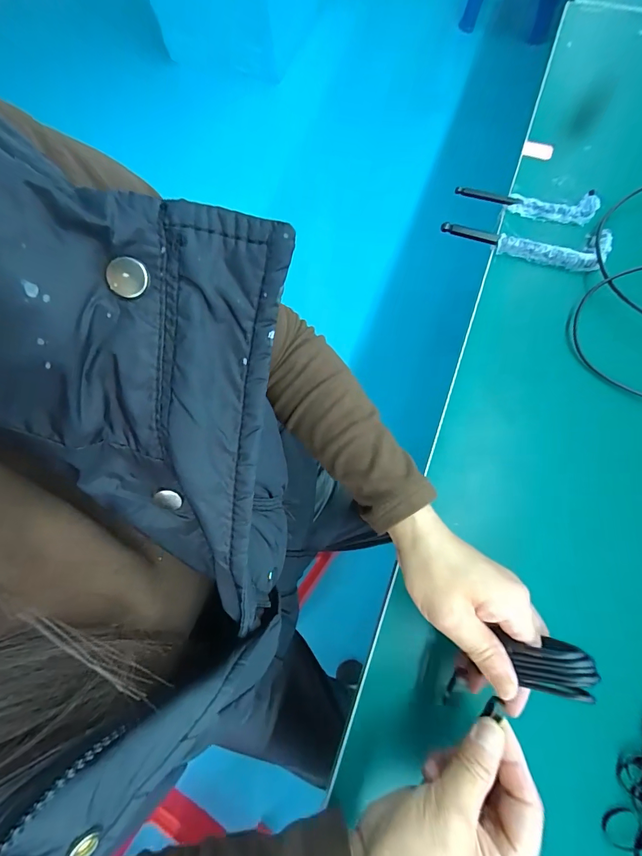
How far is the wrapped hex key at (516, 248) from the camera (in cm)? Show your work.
Edge pixels: (440, 230), (612, 238)
Physical size ≈ 19.8 cm
Apparent size = sqrt((612 - 440)^2 + (238 - 230)^2) = 172 px
Focal length ≈ 370 px
Depth = focal length * physical size / apparent size = 370 * 19.8 / 172 = 42.6 cm
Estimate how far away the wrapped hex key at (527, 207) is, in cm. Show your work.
Edge pixels: (456, 195), (599, 198)
Physical size ≈ 17.2 cm
Apparent size = sqrt((599 - 456)^2 + (198 - 195)^2) = 143 px
Depth = focal length * physical size / apparent size = 370 * 17.2 / 143 = 44.5 cm
